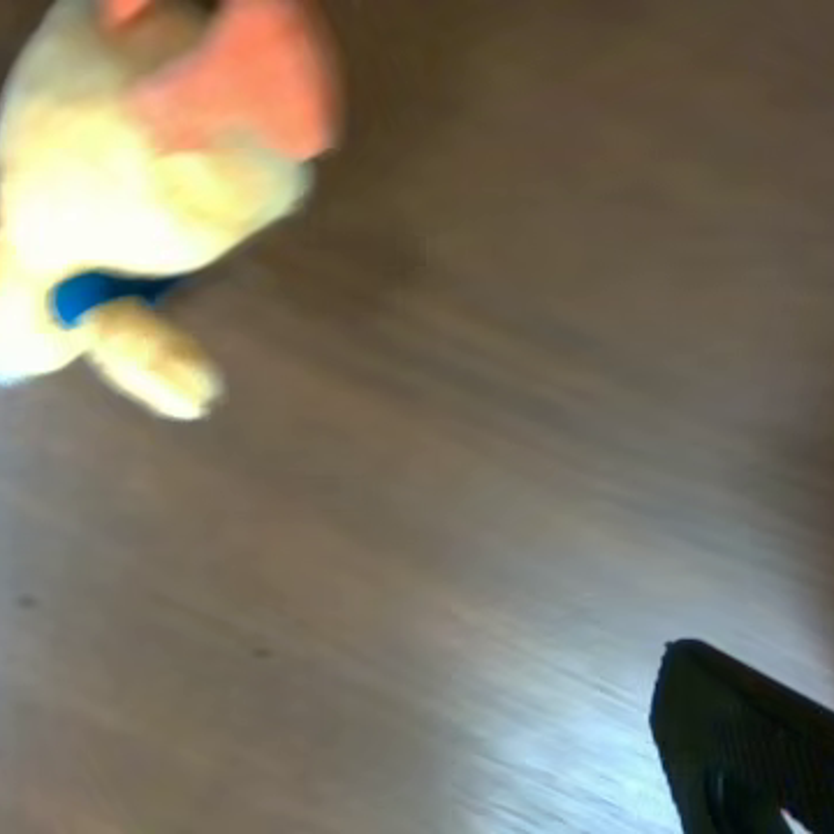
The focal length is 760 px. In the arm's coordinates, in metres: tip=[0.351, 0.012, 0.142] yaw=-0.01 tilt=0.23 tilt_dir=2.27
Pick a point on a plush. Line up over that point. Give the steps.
Plush: at (167, 119)
Where the gripper would land: (378, 392)
Gap right in the image ≈ -0.044 m
Gap up in the image ≈ 0.076 m
Image right, in the arm's axes = (cos(yaw), sin(yaw)) = (cos(-0.01), sin(-0.01)) = (1.000, -0.010)
Image up, in the arm's axes = (-sin(yaw), cos(yaw)) = (0.010, 1.000)
Move = gap right × image right + gap up × image up = -0.044 × (1.000, -0.010) + 0.076 × (0.010, 1.000) = (-0.043, 0.076) m
Goal = tip + move = (0.351, 0.012) + (-0.043, 0.076) = (0.308, 0.088) m
Length of the move = √((-0.043)² + 0.076²) = 0.087 m
Lined up to begin with (within 0.02 m)? 0.087 ≥ 0.02, so no
